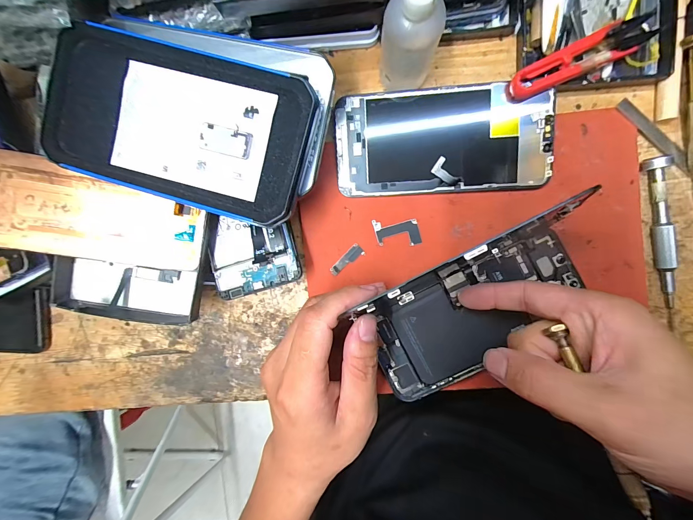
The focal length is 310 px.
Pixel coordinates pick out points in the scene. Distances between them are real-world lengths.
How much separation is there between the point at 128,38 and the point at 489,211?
10.53 inches

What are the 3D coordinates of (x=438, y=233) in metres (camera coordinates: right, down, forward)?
(0.072, -0.021, 0.245)

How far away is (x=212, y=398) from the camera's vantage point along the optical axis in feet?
0.886

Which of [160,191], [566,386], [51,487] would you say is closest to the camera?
[566,386]

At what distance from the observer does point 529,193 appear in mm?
238

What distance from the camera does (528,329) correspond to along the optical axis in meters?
0.196

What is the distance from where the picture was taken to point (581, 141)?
0.233m

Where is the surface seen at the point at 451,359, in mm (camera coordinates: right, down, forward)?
(81, 77, 240)

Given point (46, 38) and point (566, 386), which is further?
point (46, 38)

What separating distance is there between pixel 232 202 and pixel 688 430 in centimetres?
25.3

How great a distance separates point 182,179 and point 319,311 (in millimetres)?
126

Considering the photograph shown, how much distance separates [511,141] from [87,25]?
0.949 feet

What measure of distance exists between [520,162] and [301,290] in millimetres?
196

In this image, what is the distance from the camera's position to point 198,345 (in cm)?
27.0

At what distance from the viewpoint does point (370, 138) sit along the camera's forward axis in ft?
0.782

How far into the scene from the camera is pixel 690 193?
0.233 meters

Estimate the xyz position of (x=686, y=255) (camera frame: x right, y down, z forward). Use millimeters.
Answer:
(258, -3, 236)

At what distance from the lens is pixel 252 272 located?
23.8 cm

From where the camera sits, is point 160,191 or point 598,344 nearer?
point 598,344

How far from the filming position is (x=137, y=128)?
199 millimetres

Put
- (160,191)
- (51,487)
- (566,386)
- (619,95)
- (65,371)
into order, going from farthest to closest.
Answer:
(51,487), (65,371), (619,95), (160,191), (566,386)

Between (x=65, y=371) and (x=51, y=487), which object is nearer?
(x=65, y=371)

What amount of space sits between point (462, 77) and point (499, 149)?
2.55 inches
